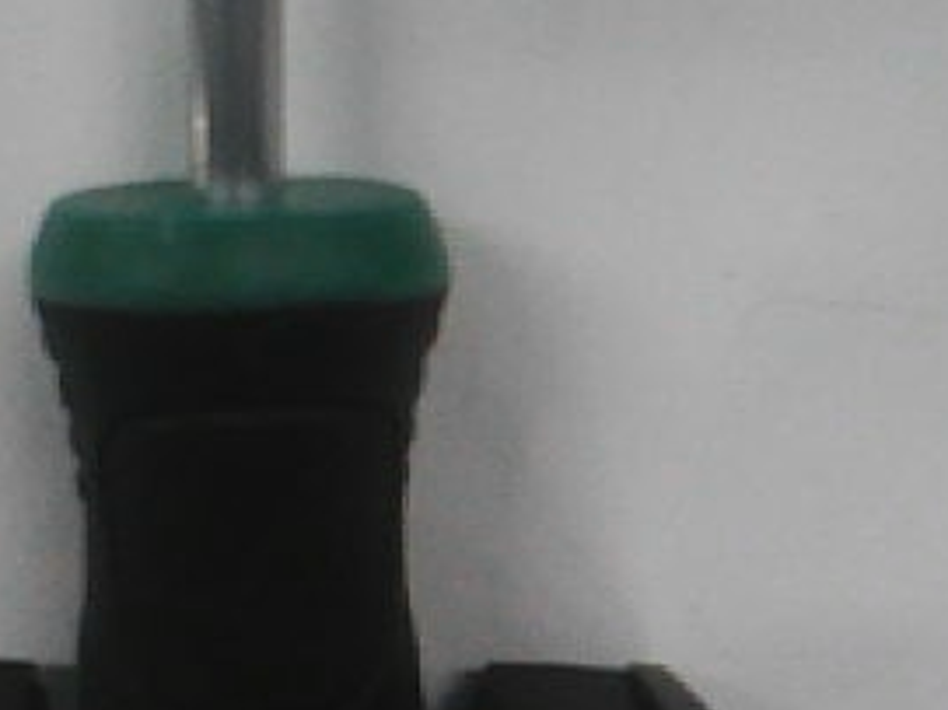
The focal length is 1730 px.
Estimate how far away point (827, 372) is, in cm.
12.0
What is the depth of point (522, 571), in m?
0.124
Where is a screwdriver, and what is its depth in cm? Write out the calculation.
Location: (243, 313)
Endpoints: (61, 384), (418, 384)
Size in pixels = 418 - 61 = 357 px
True size ~ 2.1 cm
Distance from the camera = focal length * true size / size in pixels = 1730 * 2.1 / 357 = 10.2 cm
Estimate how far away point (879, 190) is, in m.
0.116
